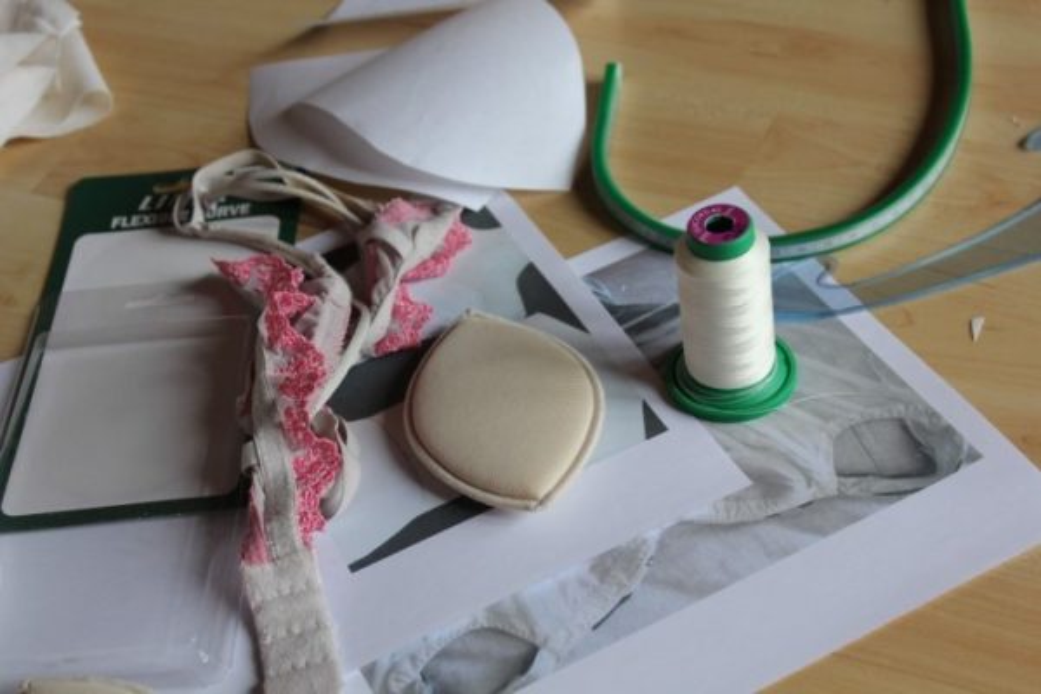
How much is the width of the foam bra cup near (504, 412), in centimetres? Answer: 6.2 centimetres.
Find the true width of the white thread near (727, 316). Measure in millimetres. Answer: 29 millimetres.
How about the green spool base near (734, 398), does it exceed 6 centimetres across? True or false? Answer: False.
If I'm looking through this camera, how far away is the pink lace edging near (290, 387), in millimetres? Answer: 655 millimetres.
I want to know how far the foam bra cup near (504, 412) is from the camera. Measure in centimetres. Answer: 64.9 centimetres.
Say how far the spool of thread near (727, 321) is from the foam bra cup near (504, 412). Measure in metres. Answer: 0.080 metres.
